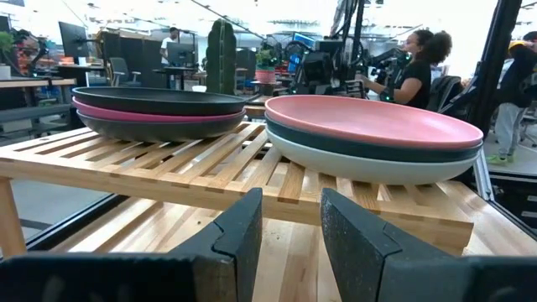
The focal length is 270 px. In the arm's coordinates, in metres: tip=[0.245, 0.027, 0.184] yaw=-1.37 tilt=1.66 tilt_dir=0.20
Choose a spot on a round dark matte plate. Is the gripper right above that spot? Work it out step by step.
Round dark matte plate: pixel (148, 101)
Going straight down, the gripper lands at: (289, 277)
Error right in the image ≈ -0.114 m
Error up in the image ≈ 0.130 m
Image right, in the arm's axes = (cos(yaw), sin(yaw)) = (cos(-1.37), sin(-1.37)) = (0.199, -0.980)
Image up, in the arm's axes = (-sin(yaw), cos(yaw)) = (0.980, 0.199)
Move = error right · image right + error up · image up = -0.114 · (0.199, -0.980) + 0.130 · (0.980, 0.199) = (0.105, 0.138) m
Goal = tip + move = (0.245, 0.027) + (0.105, 0.138) = (0.350, 0.165) m
Length of the move = √(0.105² + 0.138²) = 0.173 m
Lined up (within 0.02 m)? 0.173 ≥ 0.02, so no
